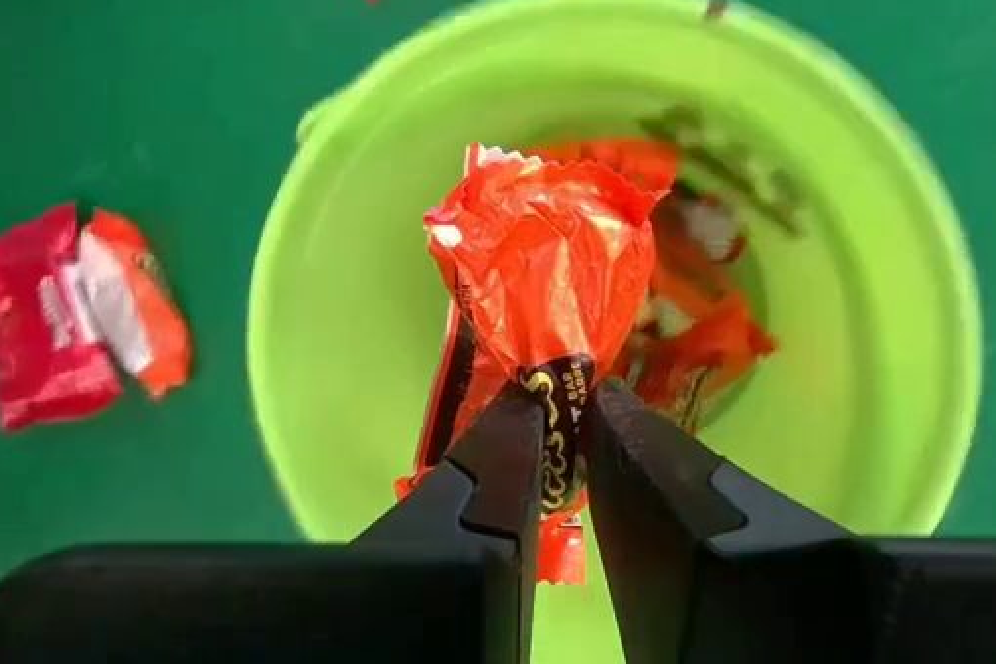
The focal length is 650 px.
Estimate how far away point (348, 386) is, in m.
0.169
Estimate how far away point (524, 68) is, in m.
0.149
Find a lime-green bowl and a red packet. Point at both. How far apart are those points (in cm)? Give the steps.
Lime-green bowl: at (564, 60), depth ≈ 14.6 cm
Red packet: at (14, 275), depth ≈ 29.1 cm
Difference across the image ≈ 24.4 cm
Depth difference = 29.1 - 14.6 = 14.5 cm
Total distance = √(difference across the image² + depth difference²) = √(24.4² + 14.5²) = 28.4 cm
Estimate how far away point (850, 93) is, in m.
0.115
